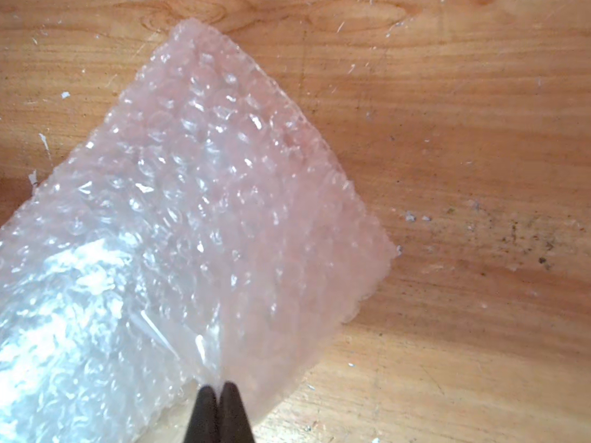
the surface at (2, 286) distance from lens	9.9cm.
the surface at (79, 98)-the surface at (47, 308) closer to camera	The surface at (47, 308).
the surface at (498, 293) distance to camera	17.4cm.
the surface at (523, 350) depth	17.3cm.
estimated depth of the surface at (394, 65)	17.6cm.
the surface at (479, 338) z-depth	17.3cm.
